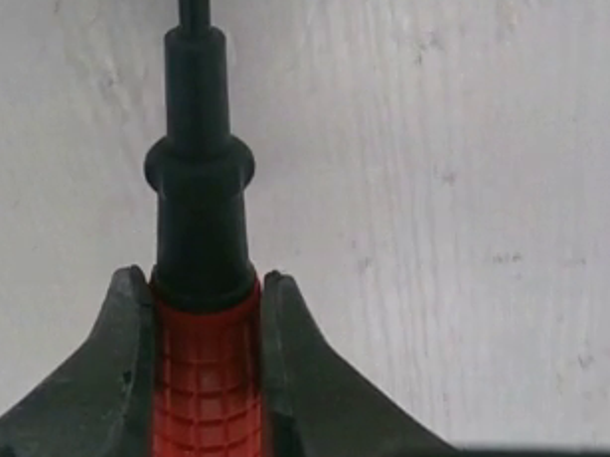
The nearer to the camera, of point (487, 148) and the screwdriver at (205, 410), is the screwdriver at (205, 410).
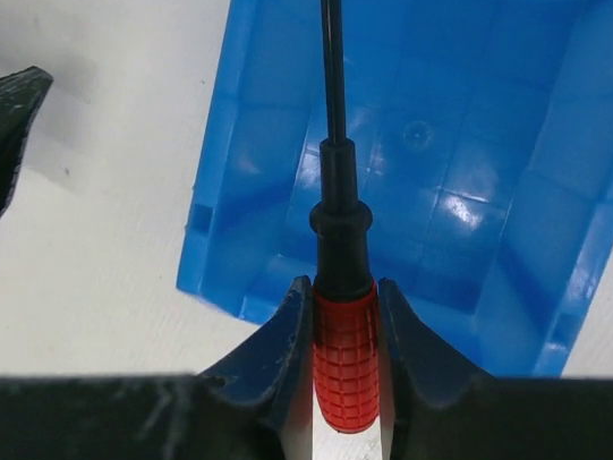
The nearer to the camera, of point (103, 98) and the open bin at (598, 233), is the open bin at (598, 233).
